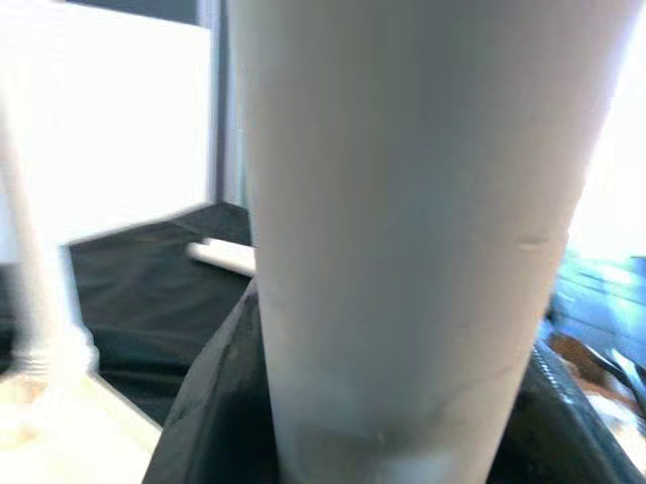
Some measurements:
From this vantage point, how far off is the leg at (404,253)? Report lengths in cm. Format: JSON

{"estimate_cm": 5}

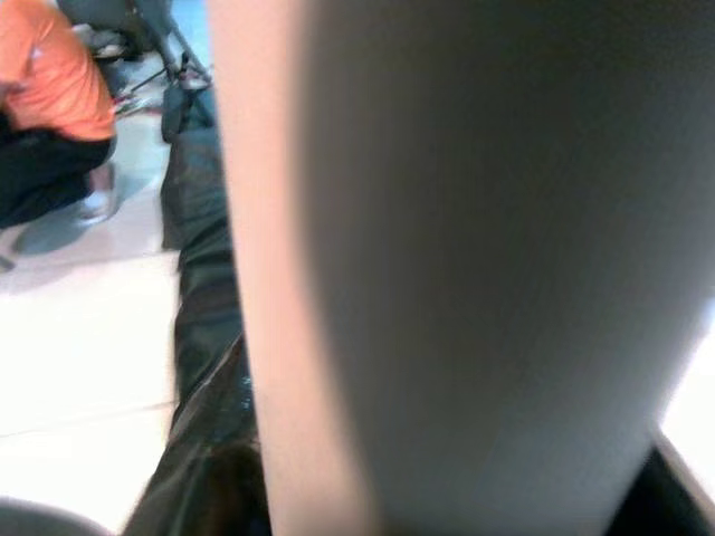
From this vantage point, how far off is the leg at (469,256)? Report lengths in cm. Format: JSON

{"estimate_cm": 5}

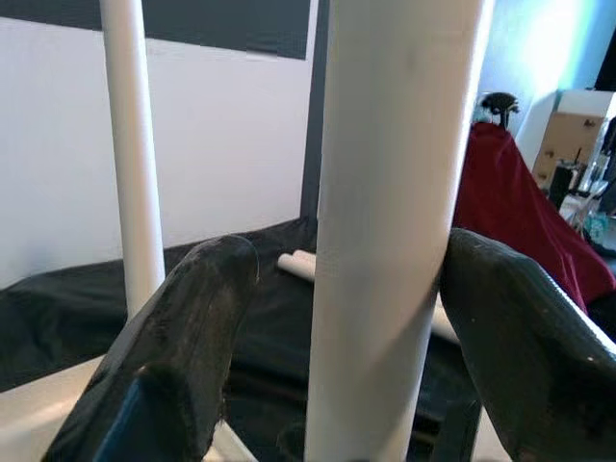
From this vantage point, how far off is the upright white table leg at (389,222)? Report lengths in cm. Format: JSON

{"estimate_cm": 8}

